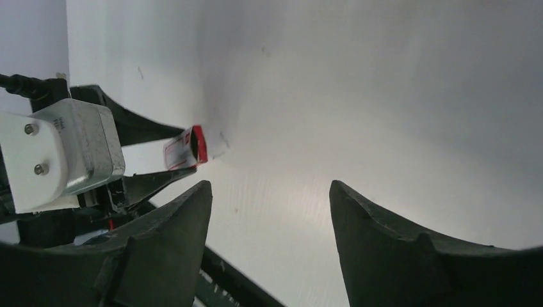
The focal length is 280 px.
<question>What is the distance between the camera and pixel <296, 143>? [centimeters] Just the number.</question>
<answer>24.0</answer>
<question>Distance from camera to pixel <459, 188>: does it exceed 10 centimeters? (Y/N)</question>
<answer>Y</answer>
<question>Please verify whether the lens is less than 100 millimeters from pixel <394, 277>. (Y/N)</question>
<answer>Y</answer>
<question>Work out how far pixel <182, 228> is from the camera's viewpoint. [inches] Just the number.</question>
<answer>3.9</answer>
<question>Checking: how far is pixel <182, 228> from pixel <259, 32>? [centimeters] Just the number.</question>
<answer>21.0</answer>
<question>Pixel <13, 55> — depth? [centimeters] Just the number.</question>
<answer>58.9</answer>
